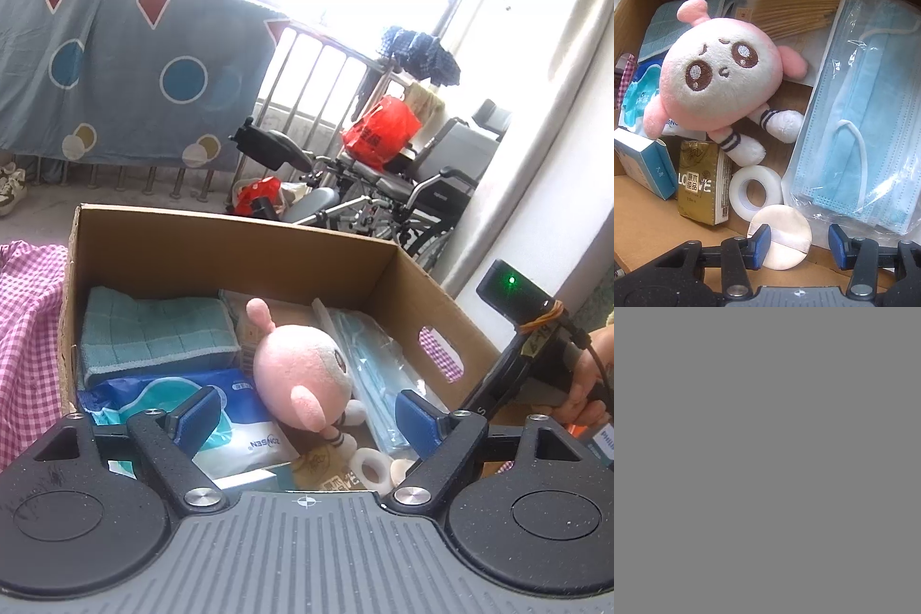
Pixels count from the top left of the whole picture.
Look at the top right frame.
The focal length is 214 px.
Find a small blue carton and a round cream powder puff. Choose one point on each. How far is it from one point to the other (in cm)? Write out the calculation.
Small blue carton: pixel (645, 163), depth ≈ 17.1 cm
Round cream powder puff: pixel (784, 220), depth ≈ 16.5 cm
Difference in the image plane ≈ 14.9 cm
Depth difference = 17.1 - 16.5 = 0.6 cm
Straight-line distance = sqrt(difference in the image plane^2 + depth difference^2) = sqrt(14.9^2 + 0.6^2) = 14.9 cm
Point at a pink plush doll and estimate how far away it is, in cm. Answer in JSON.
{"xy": [715, 78], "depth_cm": 11.6}
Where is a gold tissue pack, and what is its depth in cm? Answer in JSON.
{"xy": [700, 180], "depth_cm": 17.3}
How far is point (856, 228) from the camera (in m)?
0.16
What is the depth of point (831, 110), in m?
0.14
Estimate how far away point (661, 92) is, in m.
0.12
